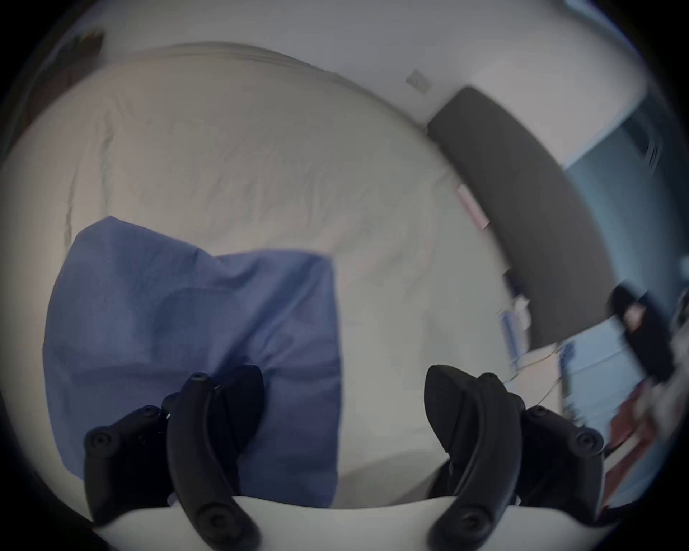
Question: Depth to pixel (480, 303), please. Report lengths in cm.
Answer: 41.8 centimeters

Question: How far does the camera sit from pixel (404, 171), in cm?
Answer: 45.1 centimeters

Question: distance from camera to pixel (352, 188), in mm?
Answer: 295 millimeters

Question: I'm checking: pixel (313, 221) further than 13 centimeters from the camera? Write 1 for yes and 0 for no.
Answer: 1

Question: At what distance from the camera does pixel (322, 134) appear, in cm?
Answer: 32.2 centimeters

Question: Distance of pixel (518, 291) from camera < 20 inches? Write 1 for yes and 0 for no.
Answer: 0

